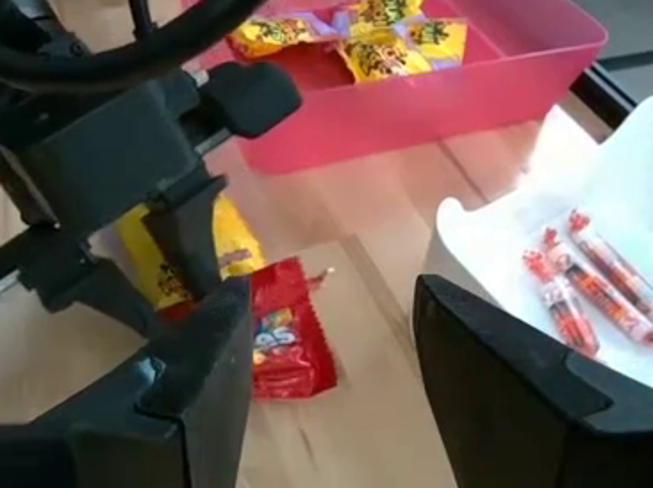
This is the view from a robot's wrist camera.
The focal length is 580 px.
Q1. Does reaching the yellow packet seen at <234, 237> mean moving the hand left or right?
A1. left

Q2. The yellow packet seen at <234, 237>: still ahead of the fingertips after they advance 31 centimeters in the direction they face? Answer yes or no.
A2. no

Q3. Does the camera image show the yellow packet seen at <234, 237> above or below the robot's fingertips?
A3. above

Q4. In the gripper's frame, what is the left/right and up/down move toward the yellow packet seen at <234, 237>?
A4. 4.2 centimeters to the left; 6.6 centimeters down

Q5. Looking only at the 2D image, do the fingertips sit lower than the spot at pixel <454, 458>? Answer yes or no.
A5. no

